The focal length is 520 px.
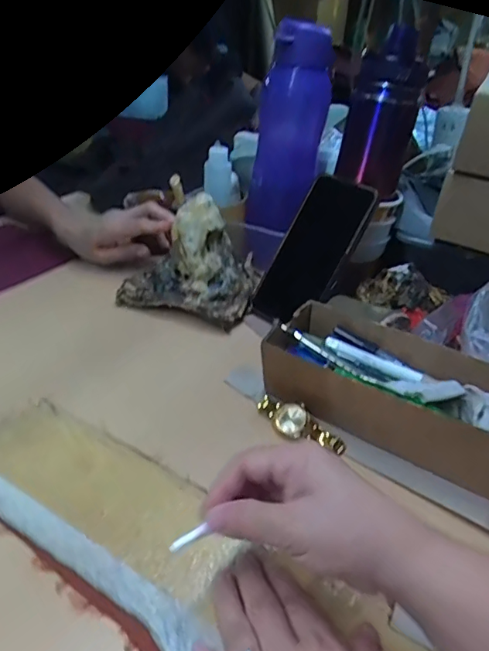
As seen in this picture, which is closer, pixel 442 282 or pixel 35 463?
pixel 35 463

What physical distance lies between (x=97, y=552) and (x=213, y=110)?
722mm

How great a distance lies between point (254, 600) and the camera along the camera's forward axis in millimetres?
292

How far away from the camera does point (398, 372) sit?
1.432 ft

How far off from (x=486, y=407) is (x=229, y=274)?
0.303 m

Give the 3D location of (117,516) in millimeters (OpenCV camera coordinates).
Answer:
(-84, 128, 348)

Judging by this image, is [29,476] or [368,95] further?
[368,95]

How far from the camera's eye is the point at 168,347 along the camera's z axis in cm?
58.2

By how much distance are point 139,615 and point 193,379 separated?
0.302 m

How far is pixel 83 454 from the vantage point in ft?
1.277

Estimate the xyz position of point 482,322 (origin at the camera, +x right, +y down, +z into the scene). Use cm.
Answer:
(20.6, -0.3, 45.2)

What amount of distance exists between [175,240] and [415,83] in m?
0.293

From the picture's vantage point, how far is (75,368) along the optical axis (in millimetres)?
574

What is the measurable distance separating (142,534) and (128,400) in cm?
25.8

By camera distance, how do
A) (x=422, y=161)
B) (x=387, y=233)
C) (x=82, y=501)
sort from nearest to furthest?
(x=82, y=501), (x=387, y=233), (x=422, y=161)

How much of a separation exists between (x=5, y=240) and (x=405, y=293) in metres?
0.550

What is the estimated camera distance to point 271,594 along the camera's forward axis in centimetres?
29.2

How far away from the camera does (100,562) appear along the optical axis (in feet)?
1.043

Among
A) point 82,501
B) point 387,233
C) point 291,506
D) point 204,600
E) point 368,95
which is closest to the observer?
point 291,506

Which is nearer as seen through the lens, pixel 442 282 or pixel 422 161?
pixel 442 282

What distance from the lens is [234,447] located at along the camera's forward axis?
1.856ft

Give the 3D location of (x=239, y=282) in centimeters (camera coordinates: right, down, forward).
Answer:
(-0.6, -4.9, 59.3)

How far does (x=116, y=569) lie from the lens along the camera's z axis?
0.316 metres
